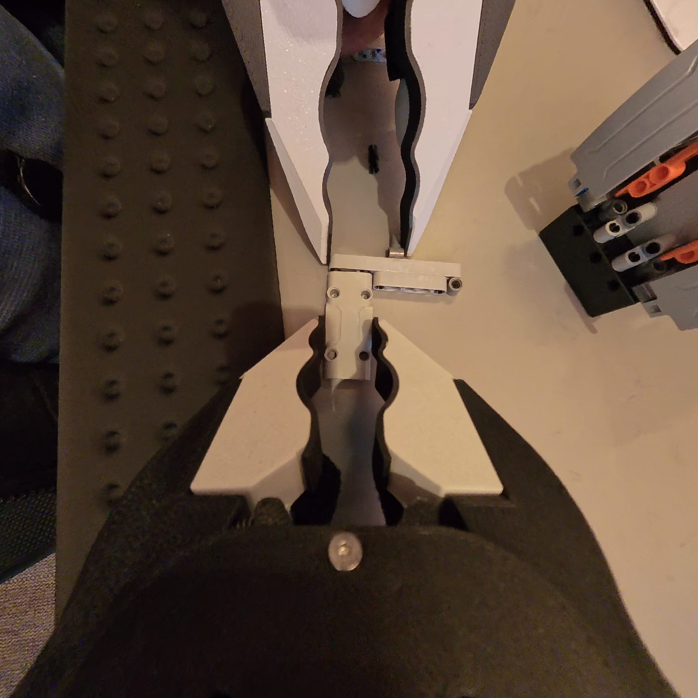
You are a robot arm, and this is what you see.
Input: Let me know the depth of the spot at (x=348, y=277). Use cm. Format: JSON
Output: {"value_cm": 15.4}
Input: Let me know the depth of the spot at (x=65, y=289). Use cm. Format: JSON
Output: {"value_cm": 13.3}
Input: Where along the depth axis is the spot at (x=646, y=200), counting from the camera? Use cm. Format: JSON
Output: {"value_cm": 13.4}
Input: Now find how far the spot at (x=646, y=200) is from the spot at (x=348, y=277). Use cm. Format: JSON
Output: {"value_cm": 14.1}
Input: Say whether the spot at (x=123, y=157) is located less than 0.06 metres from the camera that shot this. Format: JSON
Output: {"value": false}
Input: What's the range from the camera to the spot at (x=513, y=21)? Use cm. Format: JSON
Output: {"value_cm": 19.5}
